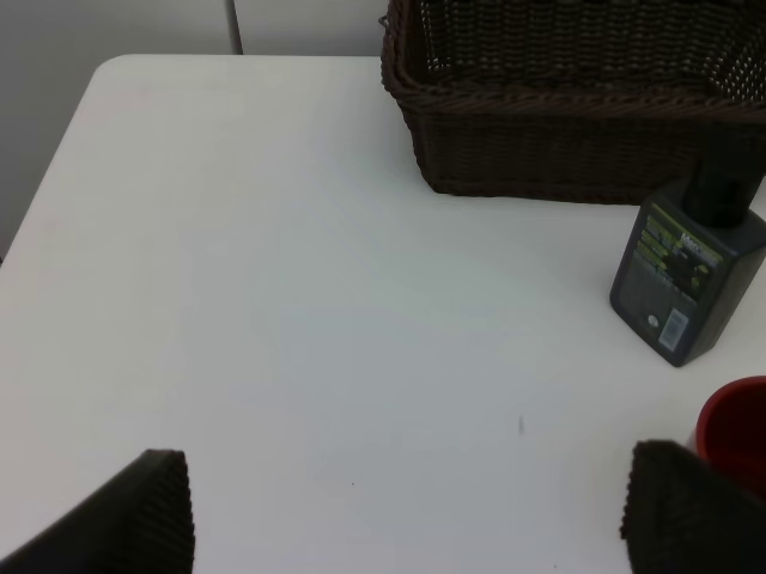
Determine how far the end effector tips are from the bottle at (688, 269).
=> 33.1 cm.
